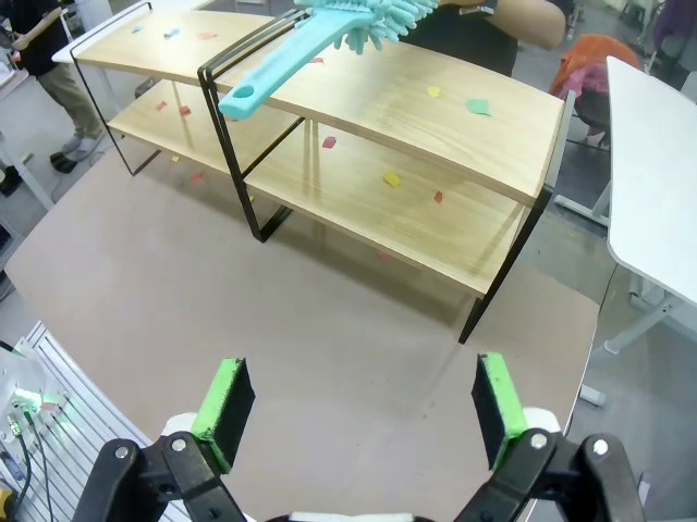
(1) Depth of the surface at [254, 191] from the viewer (cm)?
Solution: 58.9 centimeters.
(2) Give me the depth of the surface at [447, 275]. Answer in cm.
Solution: 49.0 centimeters.
(3) Which one is deeper in the image, the surface at [512, 328] or the surface at [352, 77]?
Solution: The surface at [512, 328].
